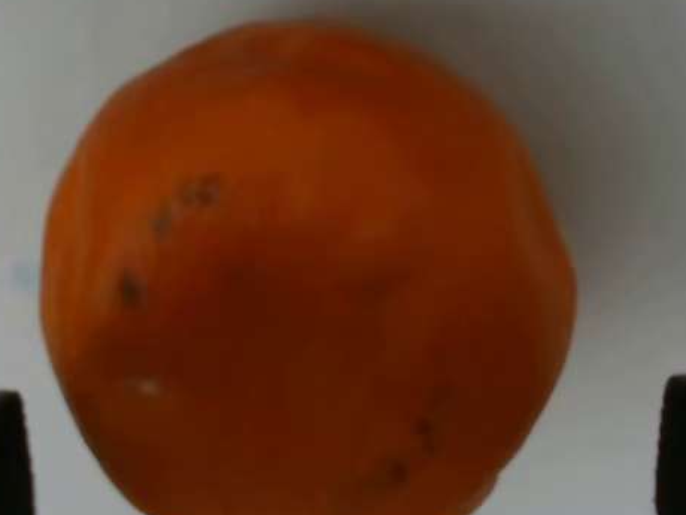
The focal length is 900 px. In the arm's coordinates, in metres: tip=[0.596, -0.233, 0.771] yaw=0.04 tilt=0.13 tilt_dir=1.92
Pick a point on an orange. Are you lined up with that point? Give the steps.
Orange: pixel (309, 287)
Going straight down, the gripper lands at: (346, 432)
Offset right in the image ≈ -0.005 m
Offset up in the image ≈ 0.023 m
Image right, in the arm's axes = (cos(yaw), sin(yaw)) = (cos(0.04), sin(0.04)) = (0.999, 0.040)
Image up, in the arm's axes = (-sin(yaw), cos(yaw)) = (-0.040, 0.999)
Move = offset right × image right + offset up × image up = -0.005 × (0.999, 0.040) + 0.023 × (-0.040, 0.999) = (-0.006, 0.023) m
Goal = tip + move = (0.596, -0.233) + (-0.006, 0.023) = (0.590, -0.210) m
Distance to move = √((-0.006)² + 0.023²) = 0.024 m
Lined up (within 0.02 m)? 0.024 ≥ 0.02, so no
